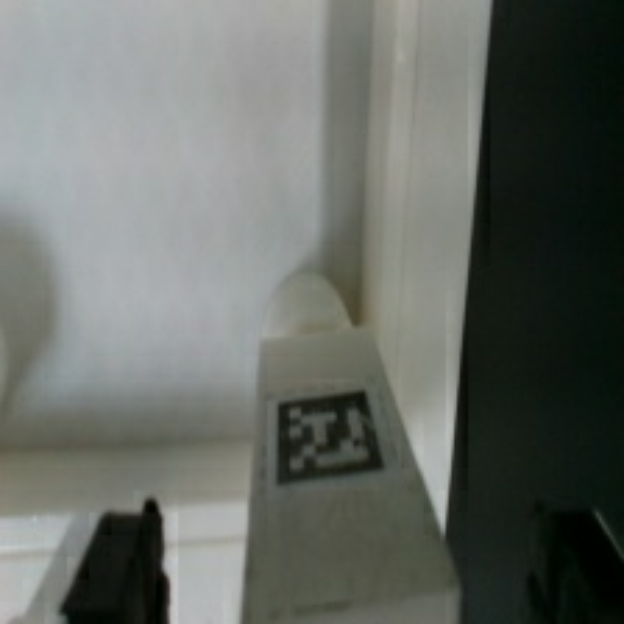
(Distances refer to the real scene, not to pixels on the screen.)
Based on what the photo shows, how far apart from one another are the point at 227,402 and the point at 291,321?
0.040 metres

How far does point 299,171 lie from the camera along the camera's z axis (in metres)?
0.147

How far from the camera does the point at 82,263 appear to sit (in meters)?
0.142

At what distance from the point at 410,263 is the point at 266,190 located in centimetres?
5.0

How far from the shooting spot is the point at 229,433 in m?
0.157

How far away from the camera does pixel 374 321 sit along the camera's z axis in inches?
5.36

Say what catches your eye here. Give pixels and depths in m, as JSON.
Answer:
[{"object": "large flat white board", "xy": [168, 168], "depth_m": 0.141}, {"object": "white leg", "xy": [335, 447], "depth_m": 0.087}, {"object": "round corner socket", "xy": [307, 307], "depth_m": 0.132}]

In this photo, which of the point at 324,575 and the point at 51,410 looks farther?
the point at 51,410

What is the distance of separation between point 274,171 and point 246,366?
0.130ft

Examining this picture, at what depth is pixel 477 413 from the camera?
17.3 centimetres

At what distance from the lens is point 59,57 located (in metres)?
0.132

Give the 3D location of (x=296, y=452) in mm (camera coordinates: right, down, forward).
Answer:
(-4, 16, 87)

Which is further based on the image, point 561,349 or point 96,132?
point 561,349

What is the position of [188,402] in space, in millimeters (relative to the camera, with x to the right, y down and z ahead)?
(-45, 19, 154)

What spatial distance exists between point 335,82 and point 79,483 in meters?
0.108

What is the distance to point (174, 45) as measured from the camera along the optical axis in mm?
136

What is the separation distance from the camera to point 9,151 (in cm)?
13.4

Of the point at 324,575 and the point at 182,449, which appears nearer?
the point at 324,575
